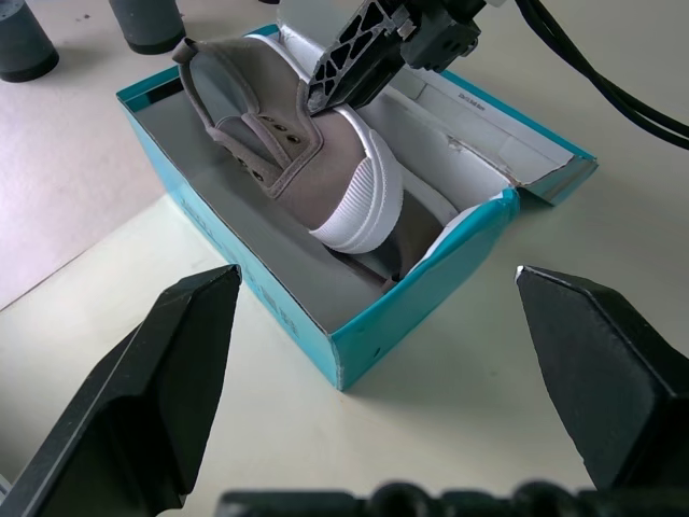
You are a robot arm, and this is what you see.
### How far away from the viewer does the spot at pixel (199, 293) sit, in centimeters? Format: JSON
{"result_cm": 7.8}

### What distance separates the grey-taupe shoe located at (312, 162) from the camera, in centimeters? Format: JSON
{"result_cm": 25.1}

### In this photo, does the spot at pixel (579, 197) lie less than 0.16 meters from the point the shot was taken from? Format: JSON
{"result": false}

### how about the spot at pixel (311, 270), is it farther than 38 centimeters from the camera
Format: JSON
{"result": false}

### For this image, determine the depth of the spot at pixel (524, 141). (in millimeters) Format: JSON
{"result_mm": 303}

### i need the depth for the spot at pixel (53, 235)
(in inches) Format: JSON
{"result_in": 12.5}

